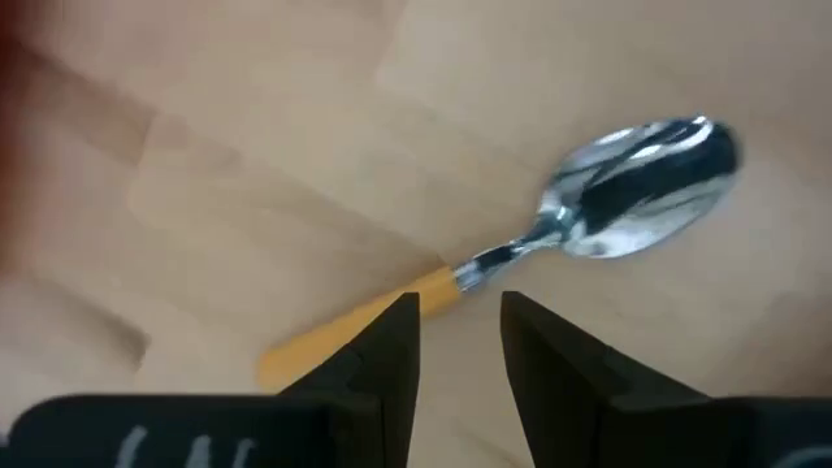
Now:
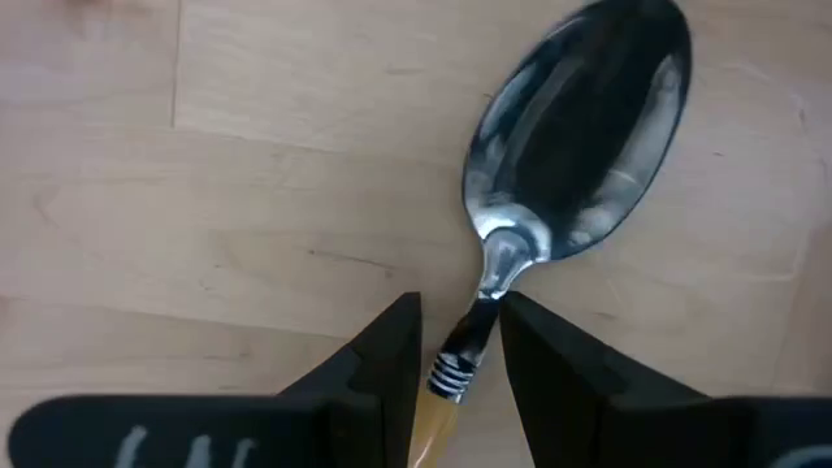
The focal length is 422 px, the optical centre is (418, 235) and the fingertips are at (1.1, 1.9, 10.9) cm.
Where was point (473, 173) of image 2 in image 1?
[563, 182]
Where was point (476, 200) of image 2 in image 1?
[554, 192]
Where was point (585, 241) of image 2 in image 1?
[606, 251]
